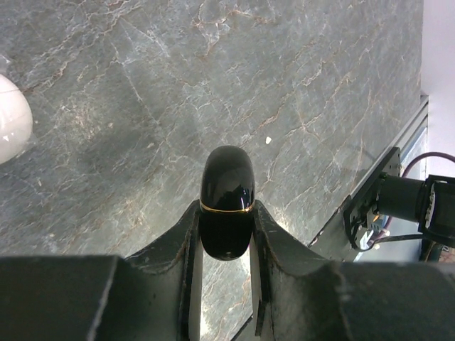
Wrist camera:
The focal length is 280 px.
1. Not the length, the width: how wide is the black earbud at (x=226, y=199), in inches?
0.9in
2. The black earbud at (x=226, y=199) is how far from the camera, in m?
0.108m
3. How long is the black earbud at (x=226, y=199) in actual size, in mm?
51mm
